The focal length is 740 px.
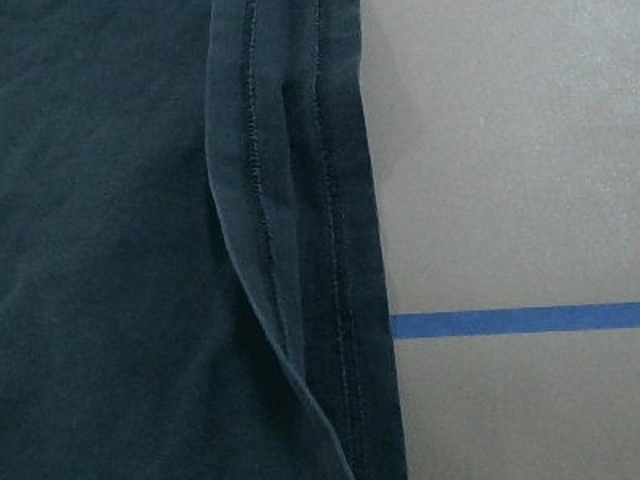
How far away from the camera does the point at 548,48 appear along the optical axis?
0.33m

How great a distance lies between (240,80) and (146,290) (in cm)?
10.4

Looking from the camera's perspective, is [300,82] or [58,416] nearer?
[58,416]

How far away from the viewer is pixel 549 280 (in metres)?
0.29

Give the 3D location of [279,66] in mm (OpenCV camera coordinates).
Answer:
(-19, -81, 343)

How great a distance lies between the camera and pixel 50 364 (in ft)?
1.07

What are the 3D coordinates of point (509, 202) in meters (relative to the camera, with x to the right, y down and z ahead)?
(0.080, -0.016, 0.307)

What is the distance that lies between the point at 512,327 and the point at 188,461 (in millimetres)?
138

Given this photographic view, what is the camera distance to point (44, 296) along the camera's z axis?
335 millimetres

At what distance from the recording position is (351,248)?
31.5 cm

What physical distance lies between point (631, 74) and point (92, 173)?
24.9 cm

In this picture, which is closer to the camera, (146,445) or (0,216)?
(146,445)

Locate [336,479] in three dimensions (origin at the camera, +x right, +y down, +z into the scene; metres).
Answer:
(0.007, 0.089, 0.283)

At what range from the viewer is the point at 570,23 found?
1.077 feet

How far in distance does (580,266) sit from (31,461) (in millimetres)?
235

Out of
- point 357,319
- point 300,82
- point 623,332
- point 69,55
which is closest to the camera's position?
point 623,332

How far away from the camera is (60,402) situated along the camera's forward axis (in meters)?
0.32

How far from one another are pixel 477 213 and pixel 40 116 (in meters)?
0.22

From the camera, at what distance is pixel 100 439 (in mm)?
310

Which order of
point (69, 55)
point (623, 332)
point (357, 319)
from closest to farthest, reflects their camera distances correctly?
1. point (623, 332)
2. point (357, 319)
3. point (69, 55)

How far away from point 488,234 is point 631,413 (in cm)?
8.7

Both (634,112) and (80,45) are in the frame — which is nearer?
(634,112)

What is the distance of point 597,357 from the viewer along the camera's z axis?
0.28 meters
